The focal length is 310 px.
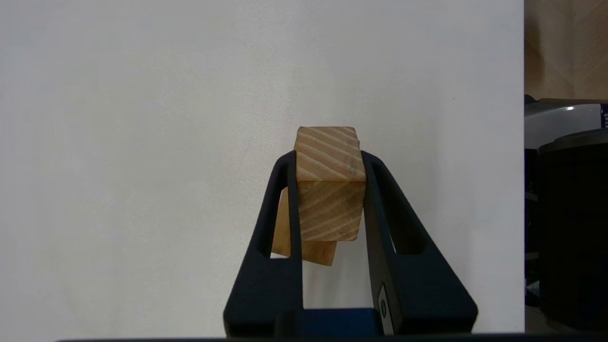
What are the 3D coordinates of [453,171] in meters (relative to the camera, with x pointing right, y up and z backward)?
(0.089, 0.002, -0.188)

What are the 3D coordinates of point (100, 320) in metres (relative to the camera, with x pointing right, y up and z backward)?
(-0.117, -0.081, -0.170)

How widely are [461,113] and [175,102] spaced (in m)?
0.18

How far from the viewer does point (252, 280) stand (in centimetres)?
7.6

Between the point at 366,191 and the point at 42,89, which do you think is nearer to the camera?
the point at 366,191

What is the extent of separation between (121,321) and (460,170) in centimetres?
21.7

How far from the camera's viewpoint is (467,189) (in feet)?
0.61

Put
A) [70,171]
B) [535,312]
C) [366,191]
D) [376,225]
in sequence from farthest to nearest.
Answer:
[535,312], [70,171], [366,191], [376,225]

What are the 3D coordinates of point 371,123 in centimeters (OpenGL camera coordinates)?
(3.9, 3.2, -19.1)

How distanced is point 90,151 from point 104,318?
0.316 ft

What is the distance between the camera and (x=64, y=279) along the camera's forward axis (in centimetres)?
17.2

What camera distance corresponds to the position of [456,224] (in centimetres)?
18.4

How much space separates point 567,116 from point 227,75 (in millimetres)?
805

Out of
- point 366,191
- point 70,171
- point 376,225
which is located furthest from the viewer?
point 70,171

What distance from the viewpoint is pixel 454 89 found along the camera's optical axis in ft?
0.64

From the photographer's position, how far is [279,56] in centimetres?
19.5

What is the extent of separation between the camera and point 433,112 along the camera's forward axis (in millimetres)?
192

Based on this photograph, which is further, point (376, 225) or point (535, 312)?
point (535, 312)

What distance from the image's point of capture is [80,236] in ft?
0.57

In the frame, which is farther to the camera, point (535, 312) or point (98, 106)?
point (535, 312)

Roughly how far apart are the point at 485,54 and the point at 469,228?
0.367ft

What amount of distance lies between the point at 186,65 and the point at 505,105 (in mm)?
203

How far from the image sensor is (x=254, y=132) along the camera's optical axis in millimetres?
190
